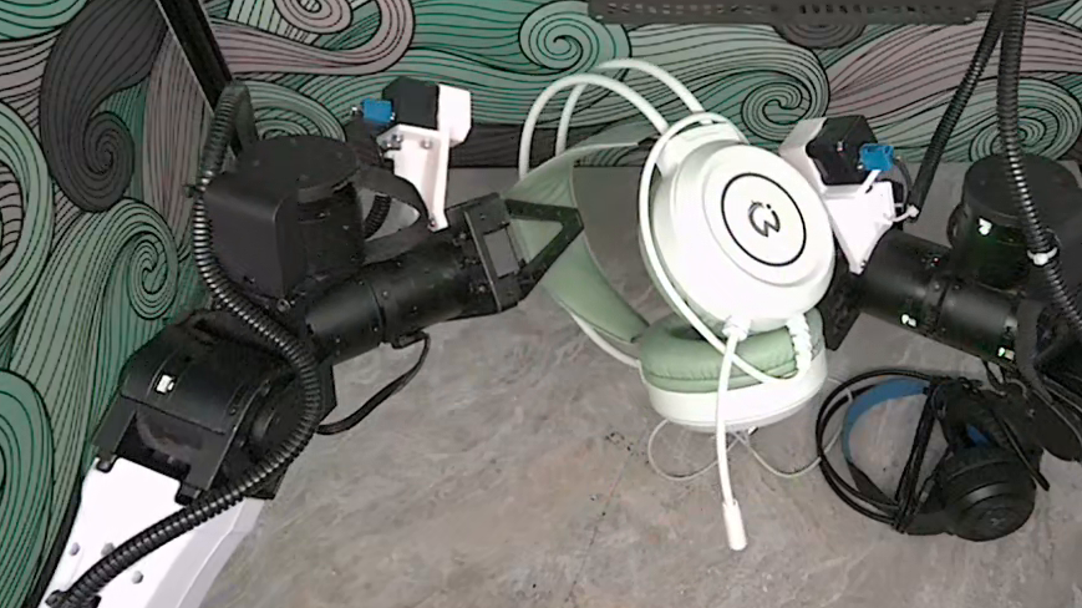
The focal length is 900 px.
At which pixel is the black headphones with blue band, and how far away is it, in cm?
(953, 487), 86.7 cm
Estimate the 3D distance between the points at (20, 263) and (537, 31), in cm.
60.3
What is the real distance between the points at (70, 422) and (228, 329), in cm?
56.9
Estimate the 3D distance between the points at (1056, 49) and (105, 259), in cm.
113.8
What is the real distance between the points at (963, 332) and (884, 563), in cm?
45.8
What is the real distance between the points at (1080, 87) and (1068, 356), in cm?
84.3
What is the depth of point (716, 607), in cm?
86.5
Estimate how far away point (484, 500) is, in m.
0.943
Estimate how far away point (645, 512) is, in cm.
93.1
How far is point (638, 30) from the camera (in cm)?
112.8
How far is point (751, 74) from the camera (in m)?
1.189
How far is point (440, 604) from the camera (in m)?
0.865
